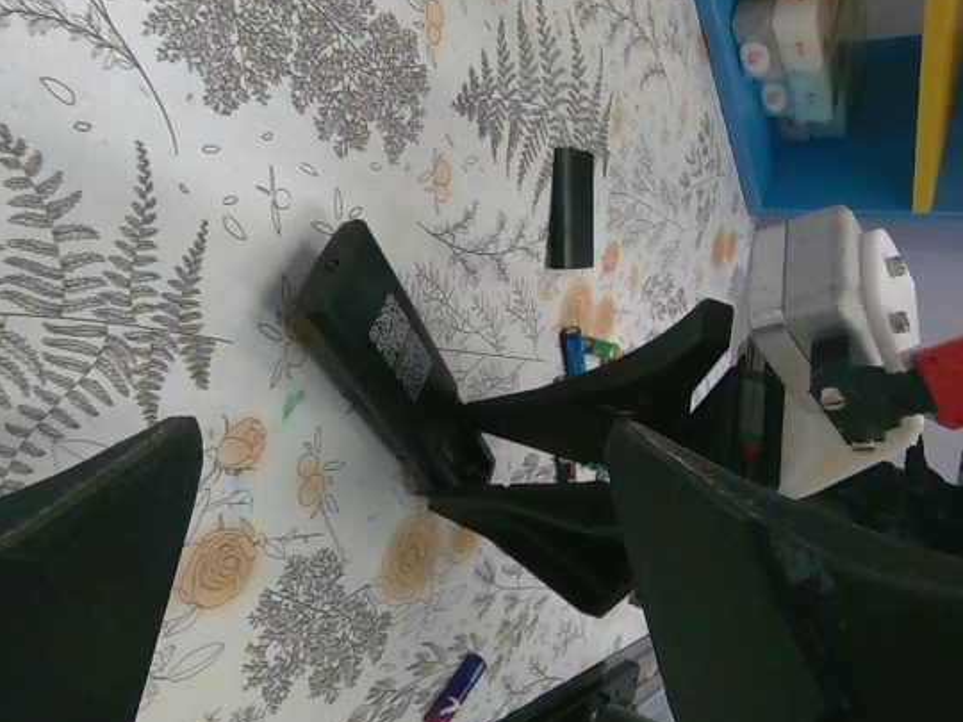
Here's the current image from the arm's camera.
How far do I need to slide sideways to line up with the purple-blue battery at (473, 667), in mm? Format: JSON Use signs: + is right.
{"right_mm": 33}
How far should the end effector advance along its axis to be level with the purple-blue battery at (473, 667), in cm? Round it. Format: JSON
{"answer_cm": 2}
